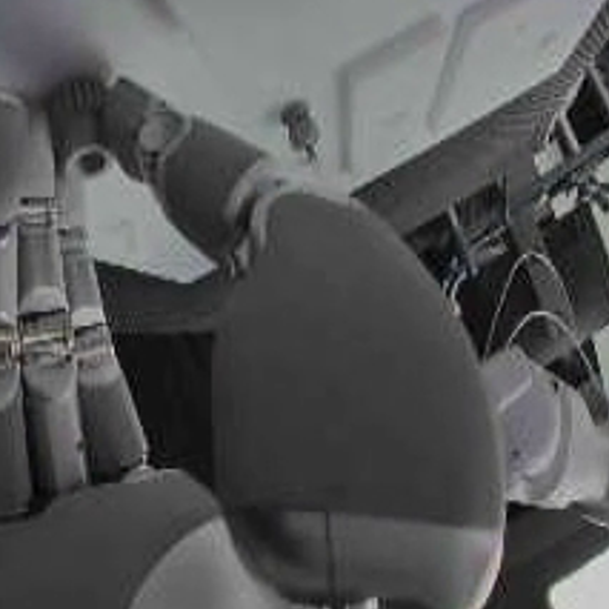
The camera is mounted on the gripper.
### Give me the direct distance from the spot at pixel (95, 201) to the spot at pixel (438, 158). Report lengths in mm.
Roughly 332 millimeters.

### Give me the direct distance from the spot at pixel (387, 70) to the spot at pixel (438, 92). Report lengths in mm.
Roughly 72 millimeters.

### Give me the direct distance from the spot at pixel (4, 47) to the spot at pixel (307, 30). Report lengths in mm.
Roughly 99 millimeters.

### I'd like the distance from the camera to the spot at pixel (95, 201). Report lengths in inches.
Roughly 6.0 inches.

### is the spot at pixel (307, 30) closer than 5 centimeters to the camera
No.

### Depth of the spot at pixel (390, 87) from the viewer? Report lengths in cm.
Roughly 17.7 centimeters.

